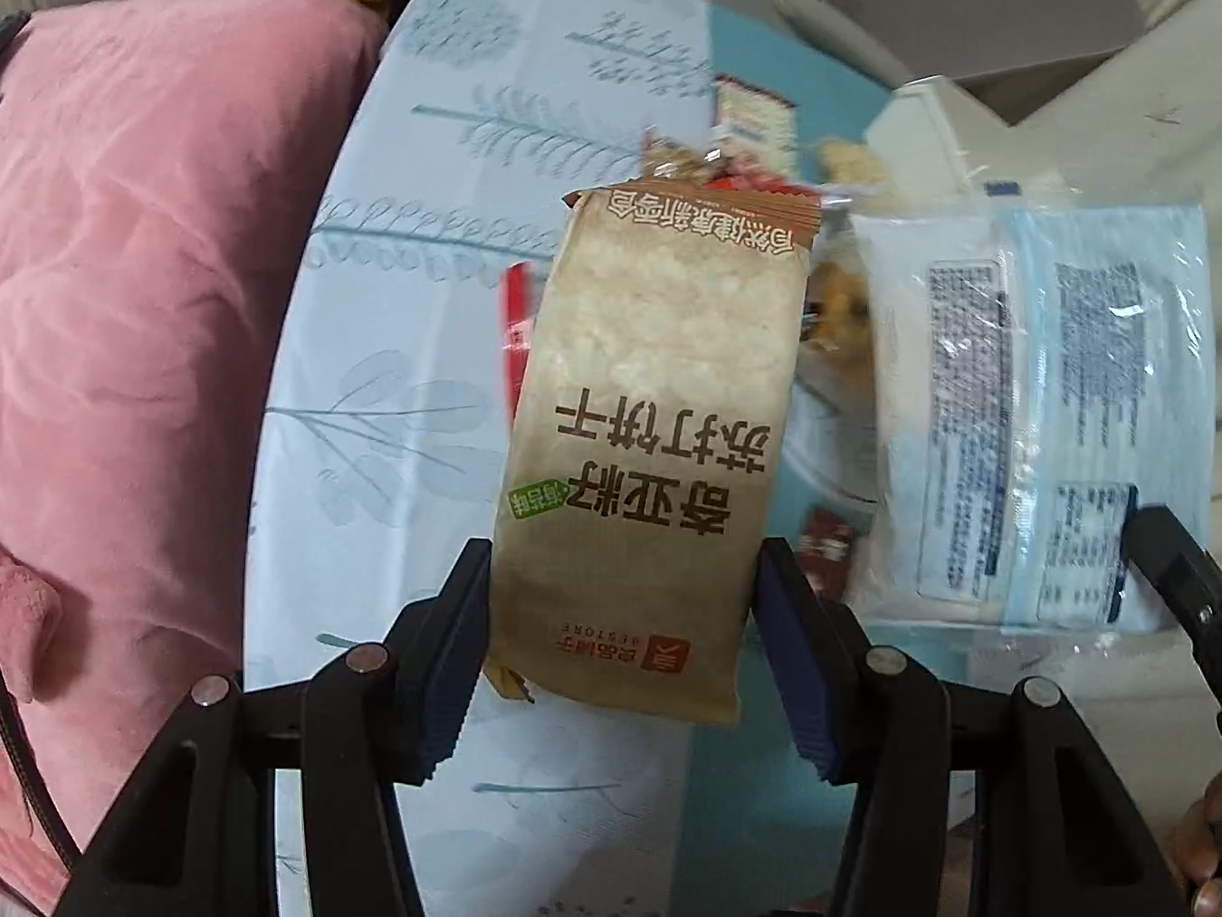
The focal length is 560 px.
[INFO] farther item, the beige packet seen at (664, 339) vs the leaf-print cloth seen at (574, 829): leaf-print cloth
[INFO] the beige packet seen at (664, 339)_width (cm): 5.4
